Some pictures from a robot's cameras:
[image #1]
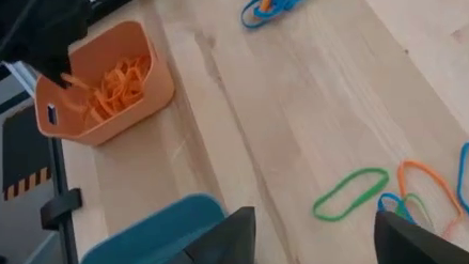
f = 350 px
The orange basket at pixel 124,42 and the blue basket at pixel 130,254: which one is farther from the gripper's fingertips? orange basket
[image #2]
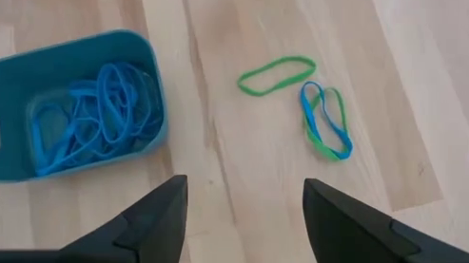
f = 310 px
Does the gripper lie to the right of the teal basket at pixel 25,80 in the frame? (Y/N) Y
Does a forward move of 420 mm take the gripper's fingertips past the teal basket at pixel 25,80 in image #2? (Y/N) Y
